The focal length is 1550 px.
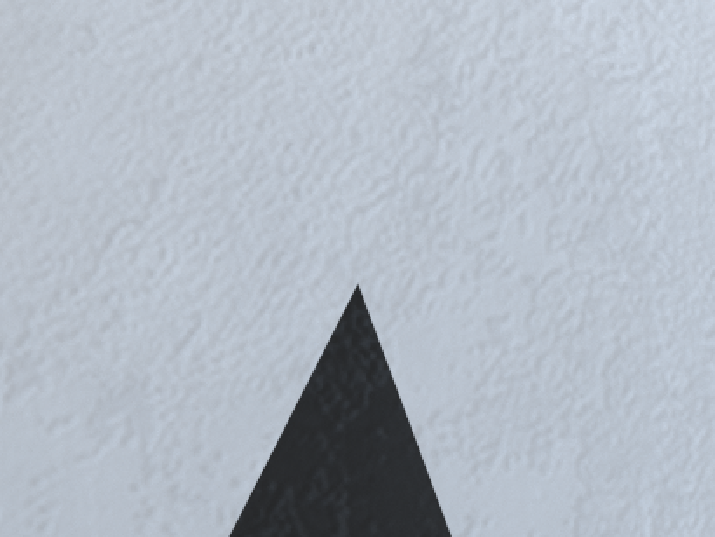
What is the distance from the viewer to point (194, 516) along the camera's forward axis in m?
0.59

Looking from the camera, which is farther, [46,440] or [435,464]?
[435,464]

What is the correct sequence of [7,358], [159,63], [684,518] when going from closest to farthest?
[7,358] → [159,63] → [684,518]

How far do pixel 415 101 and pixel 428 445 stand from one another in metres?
0.14

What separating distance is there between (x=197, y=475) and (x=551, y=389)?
158 millimetres

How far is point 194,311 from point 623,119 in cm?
22

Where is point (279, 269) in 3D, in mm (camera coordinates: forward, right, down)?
(615, -31, 0)

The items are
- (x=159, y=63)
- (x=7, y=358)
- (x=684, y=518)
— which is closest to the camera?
(x=7, y=358)

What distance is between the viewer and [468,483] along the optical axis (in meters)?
0.63

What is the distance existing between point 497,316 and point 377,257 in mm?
59

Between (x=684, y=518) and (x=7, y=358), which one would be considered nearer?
(x=7, y=358)

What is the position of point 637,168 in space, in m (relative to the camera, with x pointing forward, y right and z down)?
(0.68, 0.12, -0.04)

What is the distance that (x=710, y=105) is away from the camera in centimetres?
70

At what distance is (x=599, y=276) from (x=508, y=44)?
11cm

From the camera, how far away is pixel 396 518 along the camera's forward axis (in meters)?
0.62

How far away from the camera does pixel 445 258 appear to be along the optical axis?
0.64 metres

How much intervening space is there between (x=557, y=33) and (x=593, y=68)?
0.07 feet

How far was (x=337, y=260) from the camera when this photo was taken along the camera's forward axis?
625 millimetres

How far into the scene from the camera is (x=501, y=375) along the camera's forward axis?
0.65 metres

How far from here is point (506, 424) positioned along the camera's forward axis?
644 millimetres

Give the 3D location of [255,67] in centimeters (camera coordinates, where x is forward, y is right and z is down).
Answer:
(62, -4, -8)

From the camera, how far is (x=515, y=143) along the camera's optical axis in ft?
2.17
